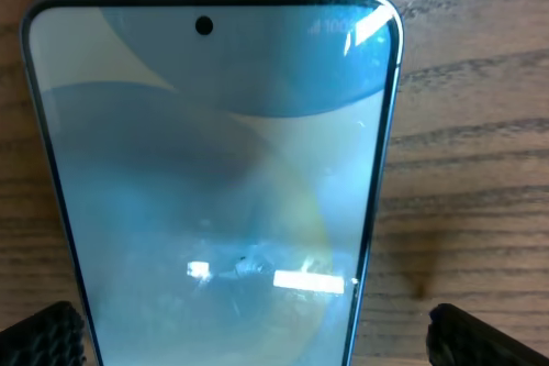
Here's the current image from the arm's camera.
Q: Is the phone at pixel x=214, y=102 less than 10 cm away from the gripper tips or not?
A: yep
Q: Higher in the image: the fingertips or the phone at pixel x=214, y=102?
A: the phone at pixel x=214, y=102
